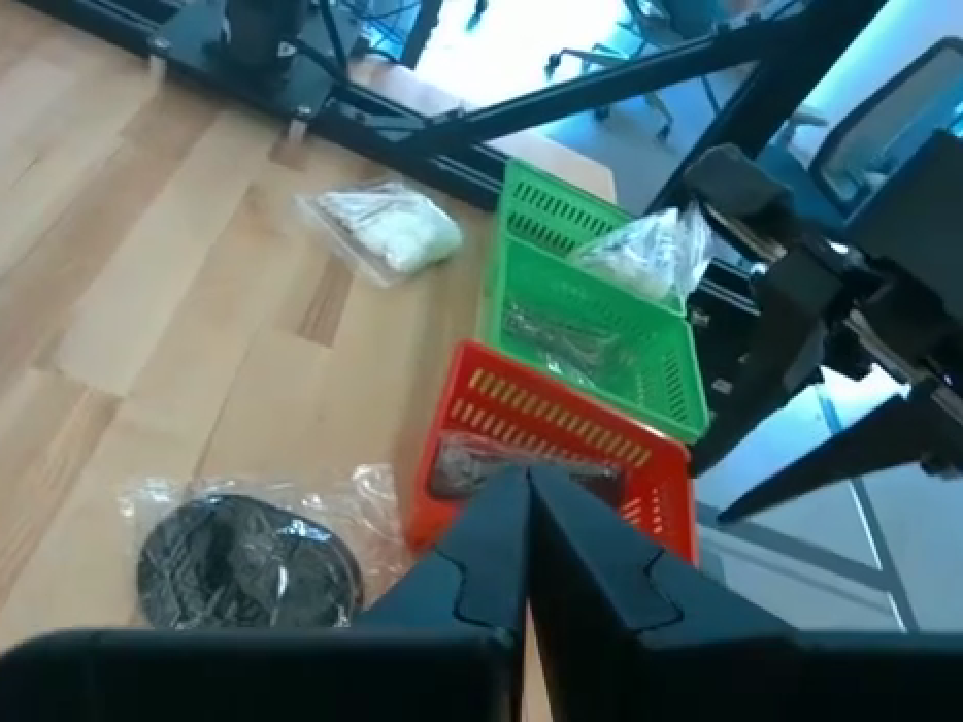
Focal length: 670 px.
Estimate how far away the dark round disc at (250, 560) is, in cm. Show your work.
True size ≈ 9.3 cm
Edges: (138, 563), (355, 559)
Size in pixels = sqrt((355 - 138)^2 + (563 - 559)^2) = 217 px
Distance = focal length * true size / size in pixels = 670 * 9.3 / 217 = 28.7 cm
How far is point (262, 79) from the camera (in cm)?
50.4
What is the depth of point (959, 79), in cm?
227.0
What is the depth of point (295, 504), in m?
0.33
